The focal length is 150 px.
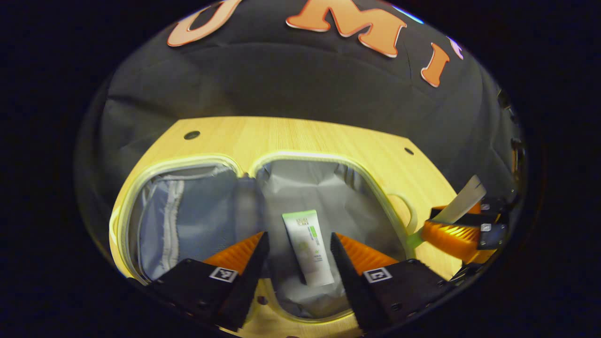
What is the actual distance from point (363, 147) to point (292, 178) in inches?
12.79

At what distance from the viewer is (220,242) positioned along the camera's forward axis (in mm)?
156

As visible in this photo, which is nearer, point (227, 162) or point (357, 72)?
point (227, 162)

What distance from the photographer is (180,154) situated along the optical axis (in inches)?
11.58

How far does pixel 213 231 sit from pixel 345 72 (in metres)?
0.562

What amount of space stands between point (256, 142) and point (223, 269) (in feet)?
1.217

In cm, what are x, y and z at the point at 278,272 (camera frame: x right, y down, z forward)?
(-2.8, 15.0, 15.3)

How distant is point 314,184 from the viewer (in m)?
0.284

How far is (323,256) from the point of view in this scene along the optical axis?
0.167 metres

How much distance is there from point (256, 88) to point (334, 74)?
251mm

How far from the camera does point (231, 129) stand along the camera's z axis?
41.6 cm

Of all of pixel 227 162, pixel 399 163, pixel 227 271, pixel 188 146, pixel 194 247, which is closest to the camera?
pixel 227 271

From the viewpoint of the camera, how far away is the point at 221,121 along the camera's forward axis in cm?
43.9

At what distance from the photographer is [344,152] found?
17.10 inches

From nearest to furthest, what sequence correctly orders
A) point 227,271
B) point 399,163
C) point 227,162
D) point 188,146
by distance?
point 227,271 < point 227,162 < point 188,146 < point 399,163

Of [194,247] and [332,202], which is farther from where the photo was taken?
[332,202]

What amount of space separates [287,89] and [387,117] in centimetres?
44.2

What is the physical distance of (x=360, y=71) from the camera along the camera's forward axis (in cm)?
35.8

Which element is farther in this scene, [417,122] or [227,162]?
[417,122]

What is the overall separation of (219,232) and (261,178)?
0.392 feet

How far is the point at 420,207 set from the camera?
31.5 centimetres

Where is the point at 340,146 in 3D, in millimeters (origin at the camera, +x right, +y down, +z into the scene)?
(127, -89, 454)

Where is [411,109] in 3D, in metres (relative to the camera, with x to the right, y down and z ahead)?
(0.512, -0.327, 0.492)
